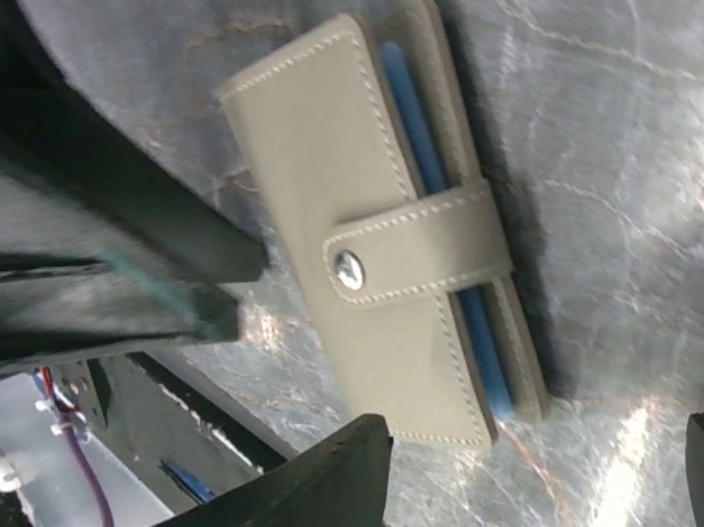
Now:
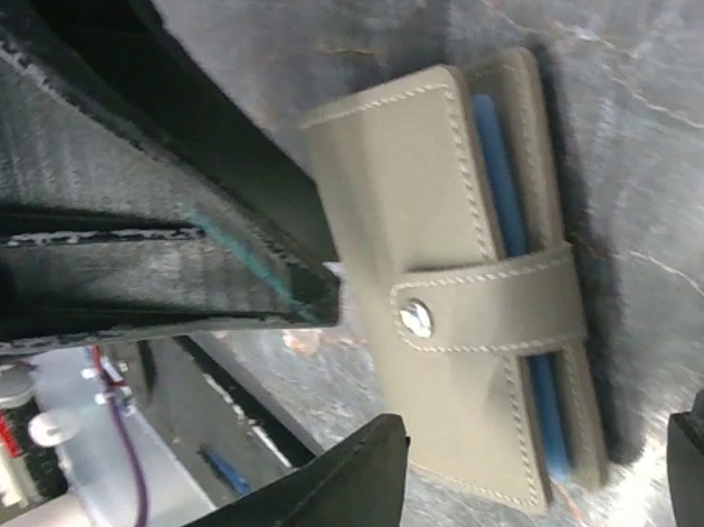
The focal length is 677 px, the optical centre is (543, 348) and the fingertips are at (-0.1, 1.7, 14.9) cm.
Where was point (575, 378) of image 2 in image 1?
[505, 310]
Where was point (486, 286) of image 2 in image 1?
[410, 226]
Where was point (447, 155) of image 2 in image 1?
[360, 101]
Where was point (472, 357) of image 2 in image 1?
[404, 301]
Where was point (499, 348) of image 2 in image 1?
[429, 286]
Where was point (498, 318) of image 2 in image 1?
[425, 257]
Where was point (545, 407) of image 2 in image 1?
[481, 344]
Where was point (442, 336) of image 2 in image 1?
[374, 283]
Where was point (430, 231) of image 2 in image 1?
[352, 181]
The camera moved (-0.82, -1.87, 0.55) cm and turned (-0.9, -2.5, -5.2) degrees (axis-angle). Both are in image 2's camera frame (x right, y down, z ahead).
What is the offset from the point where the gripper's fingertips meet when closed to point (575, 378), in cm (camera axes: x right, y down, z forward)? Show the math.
Match in image 1: (505, 310)
Lens distortion: small
Corrected for the turn = (505, 310) rotated by (0.9, 2.5, 5.2) degrees = (539, 297)
Disparity in y = 297 - 378 = -81 px
Pixels from centre = 297 - 348 = -51 px
Depth = (focal length × move down - pixels from centre × move ahead) / disparity = (677 × (-1.87) - (-51) × 0.55) / (-81) = (-1265.99 - (-28.05)) / (-81) = -1237.94 / (-81) = 15.3 cm
Right of the camera = (x - centre x) × depth / focal length = (575 - 543) × 15.3 / 677 = 0.7 cm
Down from the camera = (y - centre y) × depth / focal length = (378 - 348) × 15.3 / 677 = 0.7 cm
From the fingertips = (right, down, depth) - fingertips = (0.7, 0.7, 15.3) - (-0.1, 1.7, 14.9) = (0.8, -1.0, 0.4) cm
Would closing now pinch that exact spot? maybe
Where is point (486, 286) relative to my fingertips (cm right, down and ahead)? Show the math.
Match in image 1: (410, 226)
Lens distortion: small
Corrected for the turn = (410, 226) rotated by (0.9, 2.5, 5.2) degrees = (452, 206)
Disparity in y = 206 - 286 = -80 px
Pixels from centre = 206 - 348 = -142 px
Depth = (focal length × move down - pixels from centre × move ahead) / disparity = (677 × (-1.87) - (-142) × 0.55) / (-80) = (-1265.99 - (-78.1)) / (-80) = -1187.89 / (-80) = 14.8 cm
Right of the camera = (x - centre x) × depth / focal length = (486 - 543) × 14.8 / 677 = -1.2 cm
Down from the camera = (y - centre y) × depth / focal length = (286 - 348) × 14.8 / 677 = -1.4 cm
From the fingertips = (right, down, depth) - fingertips = (-1.2, -1.4, 14.8) - (-0.1, 1.7, 14.9) = (-1.1, -3.1, -0.1) cm
Would closing now pinch that exact spot? no
